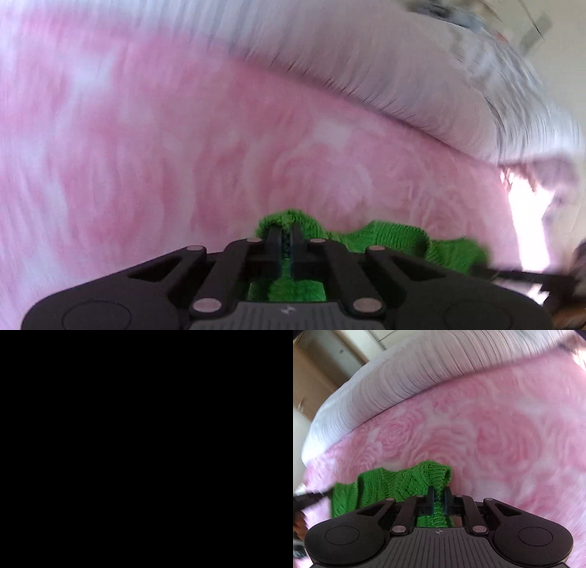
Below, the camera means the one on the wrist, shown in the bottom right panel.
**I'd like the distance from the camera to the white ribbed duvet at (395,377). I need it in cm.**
roughly 24.1 centimetres

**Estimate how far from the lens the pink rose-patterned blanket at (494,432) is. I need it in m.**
roughly 0.163 metres

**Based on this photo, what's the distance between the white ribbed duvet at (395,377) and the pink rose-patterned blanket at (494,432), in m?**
roughly 0.224 metres

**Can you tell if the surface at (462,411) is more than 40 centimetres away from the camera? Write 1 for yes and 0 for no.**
0

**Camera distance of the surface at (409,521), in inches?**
roughly 2.5 inches

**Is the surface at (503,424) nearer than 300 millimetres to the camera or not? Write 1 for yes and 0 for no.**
1

